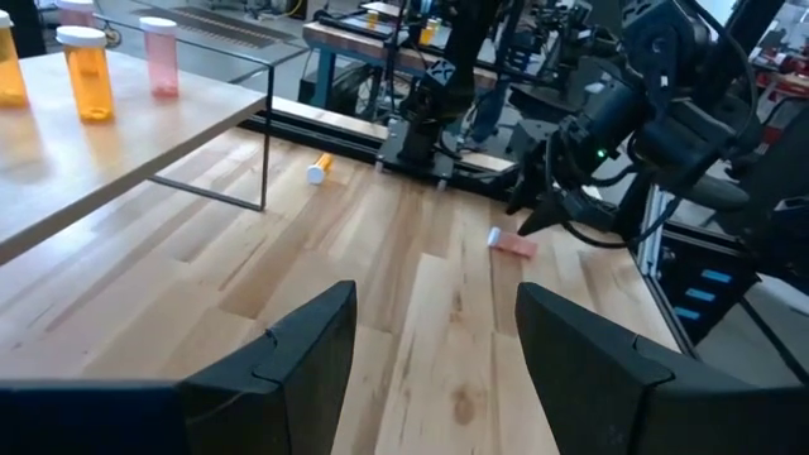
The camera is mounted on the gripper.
Is the yellow bottle at <82, 39> right or left of the gripper's fingertips from this viewpoint? Answer in JSON.
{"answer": "left"}
are the fingers sitting to the left of the pink medicine bottle at <158, 27>? Answer in JSON.
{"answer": false}
Will the fingertips go beyond the pink medicine bottle at <158, 27> if the gripper is pushed forward 50 cm? Answer in JSON.
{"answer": true}
Which vertical direction in the image leads the gripper toward the pink medicine bottle at <158, 27>? Answer in JSON.
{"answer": "up"}
